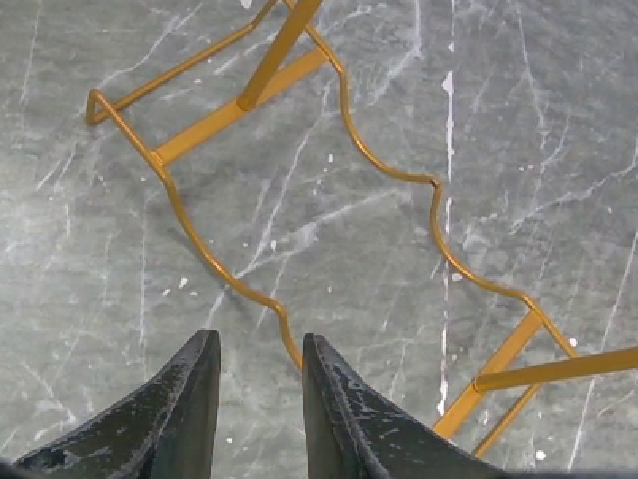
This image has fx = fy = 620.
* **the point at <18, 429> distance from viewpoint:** 32.5cm.
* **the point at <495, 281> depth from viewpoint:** 48.3cm.
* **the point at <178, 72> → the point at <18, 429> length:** 25.2cm.
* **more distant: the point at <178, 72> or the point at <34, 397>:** The point at <178, 72>.
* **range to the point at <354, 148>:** 46.7cm.
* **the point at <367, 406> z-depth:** 10.6cm.
